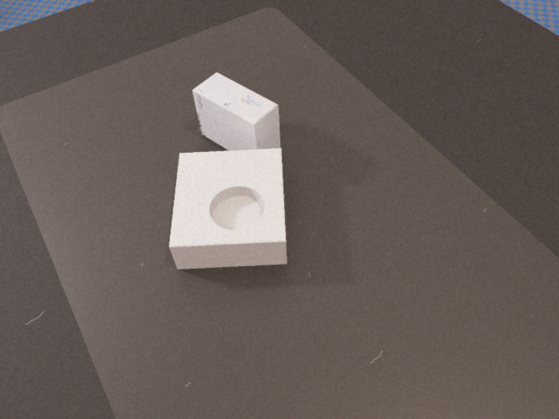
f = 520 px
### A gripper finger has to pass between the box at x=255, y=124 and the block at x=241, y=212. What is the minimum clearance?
0.4 cm

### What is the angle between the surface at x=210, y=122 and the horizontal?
90 deg

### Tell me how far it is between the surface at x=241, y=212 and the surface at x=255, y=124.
5.7 cm

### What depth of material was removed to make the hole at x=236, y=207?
0.9 cm

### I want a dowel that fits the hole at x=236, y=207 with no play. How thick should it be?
3.3 cm

